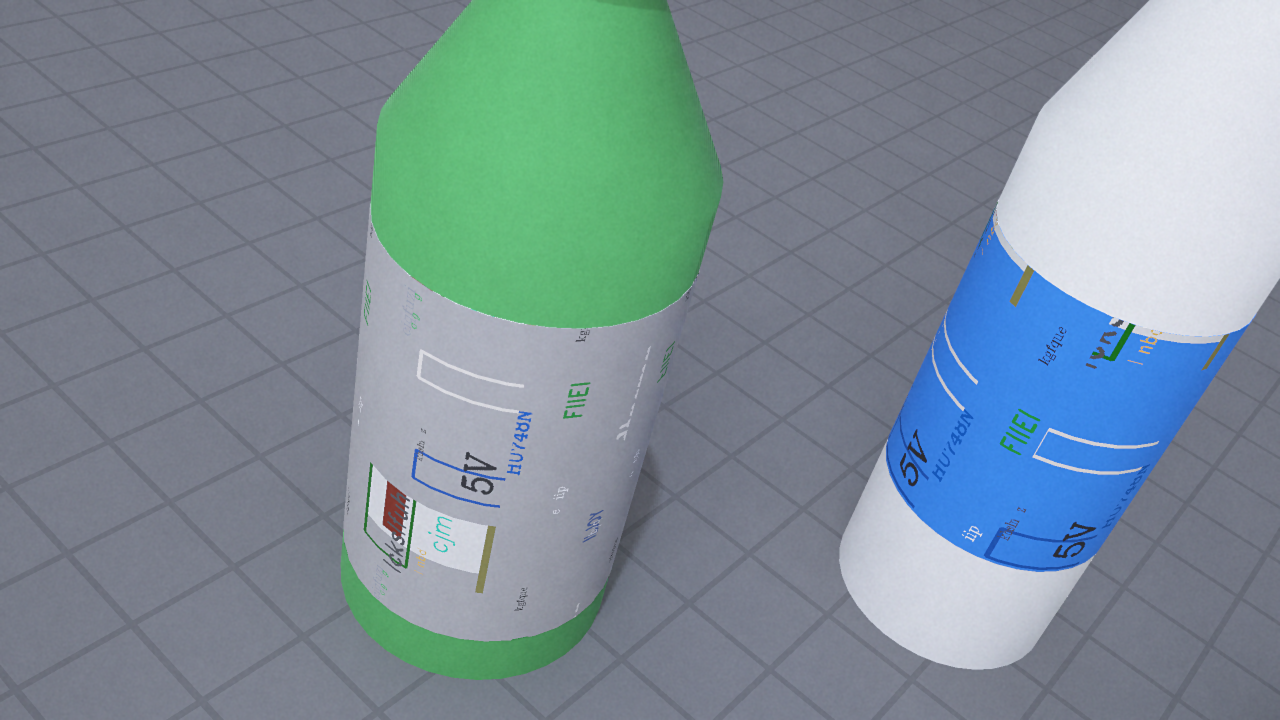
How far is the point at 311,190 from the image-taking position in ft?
1.402

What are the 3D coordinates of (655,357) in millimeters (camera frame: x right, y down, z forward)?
(3, -1, 243)

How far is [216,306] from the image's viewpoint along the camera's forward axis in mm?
370

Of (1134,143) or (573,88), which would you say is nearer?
(573,88)

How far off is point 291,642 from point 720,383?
163 mm

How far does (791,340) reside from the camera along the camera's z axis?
1.374 feet

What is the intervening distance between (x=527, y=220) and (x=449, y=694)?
0.129 meters

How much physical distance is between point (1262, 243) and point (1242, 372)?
251mm

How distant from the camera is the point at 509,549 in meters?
0.260

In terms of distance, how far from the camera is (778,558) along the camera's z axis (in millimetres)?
339

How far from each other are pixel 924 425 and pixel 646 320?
99 millimetres

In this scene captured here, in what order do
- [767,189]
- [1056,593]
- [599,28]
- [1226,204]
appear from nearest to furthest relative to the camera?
[599,28] < [1226,204] < [1056,593] < [767,189]

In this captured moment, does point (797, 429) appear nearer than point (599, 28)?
No

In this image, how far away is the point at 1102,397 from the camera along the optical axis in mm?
263

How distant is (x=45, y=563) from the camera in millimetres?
288

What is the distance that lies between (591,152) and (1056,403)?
0.406 feet

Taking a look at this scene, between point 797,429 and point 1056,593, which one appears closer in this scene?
point 1056,593

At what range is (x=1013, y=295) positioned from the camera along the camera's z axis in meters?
0.265

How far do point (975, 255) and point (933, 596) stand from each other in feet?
0.291

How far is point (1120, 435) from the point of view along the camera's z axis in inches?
10.60

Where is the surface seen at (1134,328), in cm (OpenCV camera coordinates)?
(10.2, -0.6, 25.1)

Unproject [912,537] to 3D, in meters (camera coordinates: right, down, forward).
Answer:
(0.069, 0.045, 0.308)

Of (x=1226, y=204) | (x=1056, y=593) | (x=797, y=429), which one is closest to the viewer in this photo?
(x=1226, y=204)
